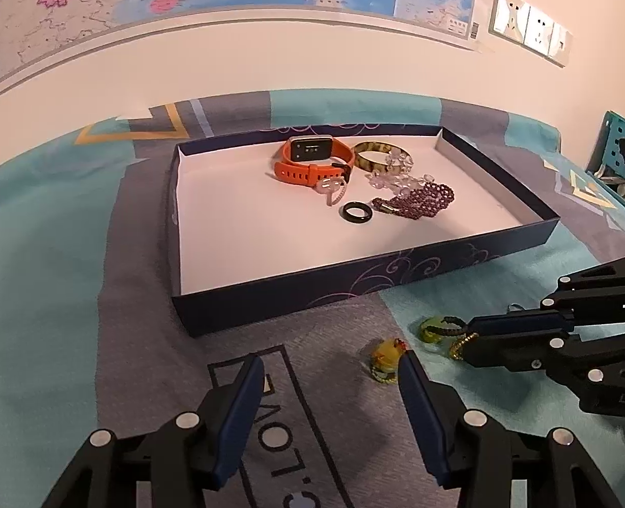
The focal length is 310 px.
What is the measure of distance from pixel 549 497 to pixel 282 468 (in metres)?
0.10

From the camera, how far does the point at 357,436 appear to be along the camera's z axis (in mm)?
119

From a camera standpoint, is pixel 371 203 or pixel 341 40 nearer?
pixel 371 203

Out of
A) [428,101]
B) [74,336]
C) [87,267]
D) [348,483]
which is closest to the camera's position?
[348,483]

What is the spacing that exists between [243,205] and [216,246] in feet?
0.15

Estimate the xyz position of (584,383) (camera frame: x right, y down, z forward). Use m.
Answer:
(0.107, 0.048, 0.080)

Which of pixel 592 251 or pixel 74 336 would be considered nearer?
pixel 74 336

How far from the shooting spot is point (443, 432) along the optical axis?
6.7cm

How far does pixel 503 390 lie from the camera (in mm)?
134

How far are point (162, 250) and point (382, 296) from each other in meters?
0.15

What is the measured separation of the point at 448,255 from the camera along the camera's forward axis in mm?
180

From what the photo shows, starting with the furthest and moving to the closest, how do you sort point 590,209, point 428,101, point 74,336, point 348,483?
point 428,101 > point 590,209 > point 74,336 > point 348,483

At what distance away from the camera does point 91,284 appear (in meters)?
0.17

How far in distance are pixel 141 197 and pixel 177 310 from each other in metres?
0.16

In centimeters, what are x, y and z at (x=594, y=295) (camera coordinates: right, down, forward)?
(15.0, 1.9, 11.6)

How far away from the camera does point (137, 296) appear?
0.546ft

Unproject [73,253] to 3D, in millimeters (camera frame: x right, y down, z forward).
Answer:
(-187, -5, 192)

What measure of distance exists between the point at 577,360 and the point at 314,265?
0.15 meters

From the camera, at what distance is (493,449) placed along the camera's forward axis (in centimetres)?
5.5

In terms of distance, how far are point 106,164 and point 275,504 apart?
38.0 centimetres

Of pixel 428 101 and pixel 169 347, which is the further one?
pixel 428 101

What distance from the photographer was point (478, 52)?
374 mm

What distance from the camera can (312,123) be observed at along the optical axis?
0.37m
